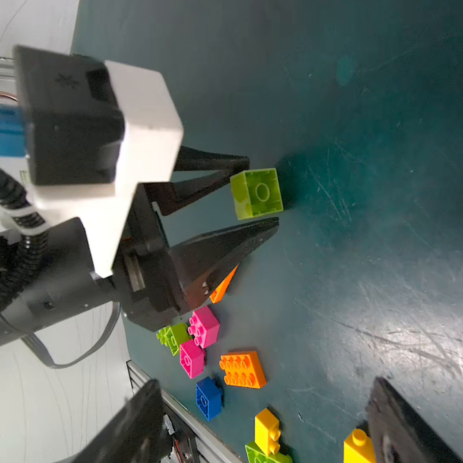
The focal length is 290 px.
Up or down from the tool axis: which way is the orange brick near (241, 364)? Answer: down
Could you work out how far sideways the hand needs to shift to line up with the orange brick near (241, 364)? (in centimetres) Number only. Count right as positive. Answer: -2.0
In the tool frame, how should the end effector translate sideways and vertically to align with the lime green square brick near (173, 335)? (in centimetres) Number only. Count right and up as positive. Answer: (-12.5, -21.6)
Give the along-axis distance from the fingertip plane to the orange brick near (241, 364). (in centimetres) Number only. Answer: 14.4
